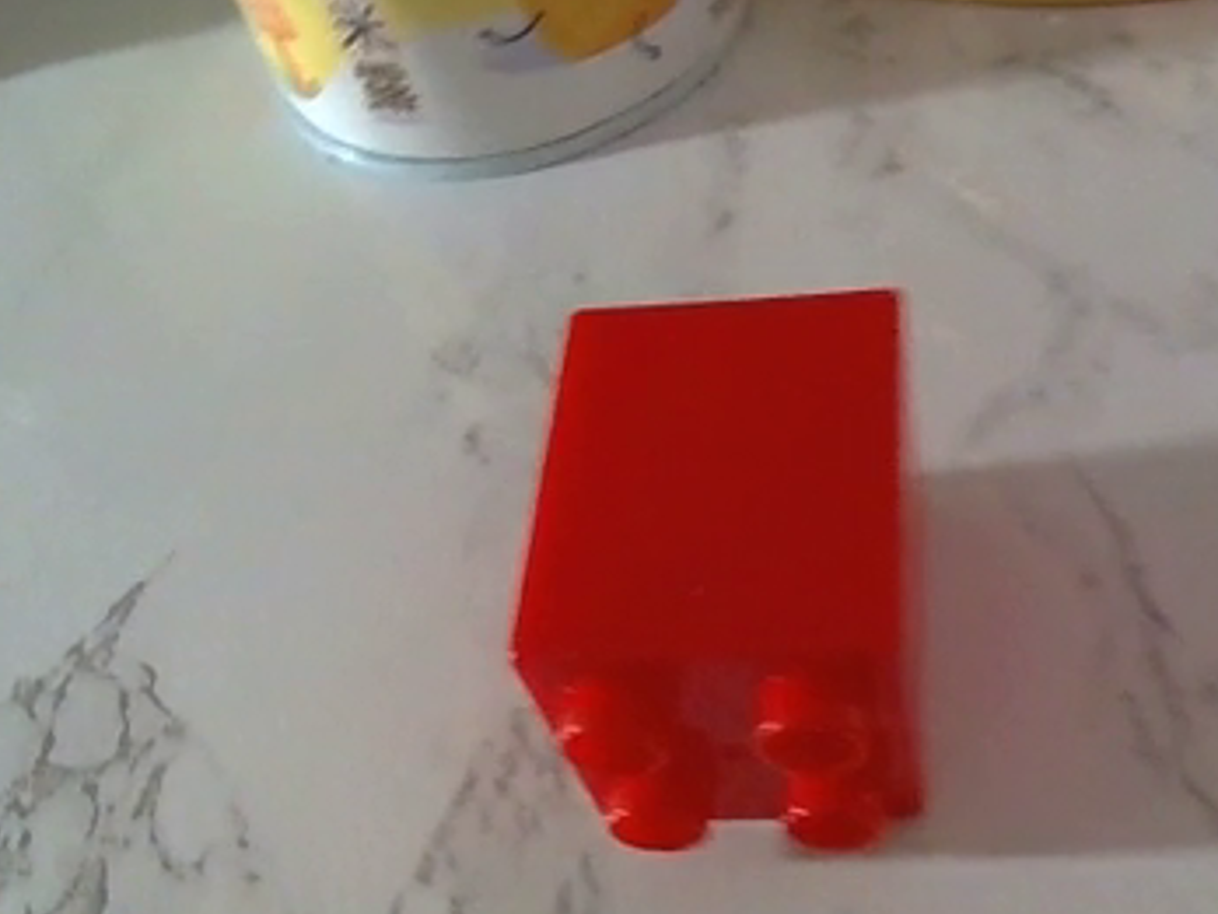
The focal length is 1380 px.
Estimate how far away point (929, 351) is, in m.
0.16
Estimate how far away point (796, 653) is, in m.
0.11
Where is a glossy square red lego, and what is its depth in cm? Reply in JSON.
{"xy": [712, 618], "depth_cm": 10.8}
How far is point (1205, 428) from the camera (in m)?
0.15
